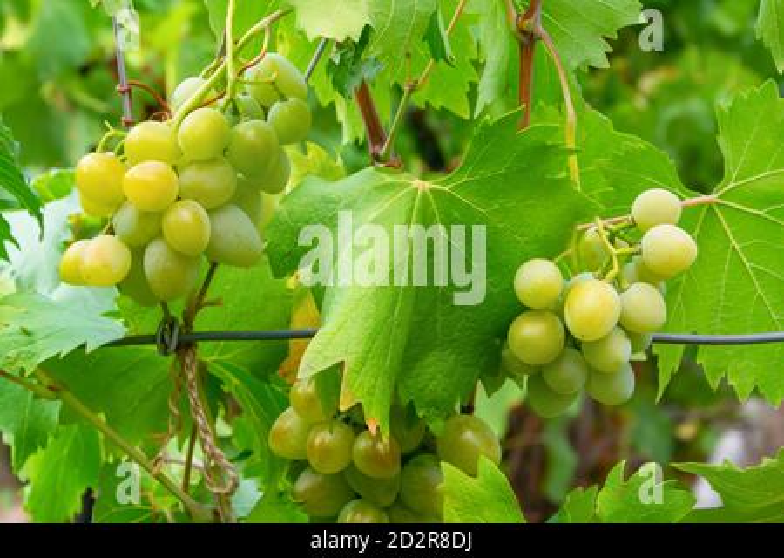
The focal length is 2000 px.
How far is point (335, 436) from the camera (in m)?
0.75
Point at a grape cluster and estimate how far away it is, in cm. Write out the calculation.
Position in the image: (189, 187)
Edge pixels: (75, 285), (304, 79)
Apparent size = sqrt((304 - 75)^2 + (285 - 79)^2) = 308 px
Physical size: about 11.1 cm
Depth = focal length * physical size / apparent size = 2000 * 11.1 / 308 = 72.1 cm
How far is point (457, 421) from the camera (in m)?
0.75
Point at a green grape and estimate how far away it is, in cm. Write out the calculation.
Position in the image: (467, 443)
Edge pixels: (441, 435), (500, 454)
Apparent size = sqrt((500 - 441)^2 + (454 - 435)^2) = 62 px
Physical size: about 2.3 cm
Depth = focal length * physical size / apparent size = 2000 * 2.3 / 62 = 74.2 cm
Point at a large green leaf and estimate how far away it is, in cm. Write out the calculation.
Position in the image: (432, 313)
Edge pixels: (314, 372), (558, 131)
Apparent size = sqrt((558 - 314)^2 + (372 - 131)^2) = 343 px
Physical size: about 12.2 cm
Depth = focal length * physical size / apparent size = 2000 * 12.2 / 343 = 71.1 cm
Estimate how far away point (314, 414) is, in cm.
75.2
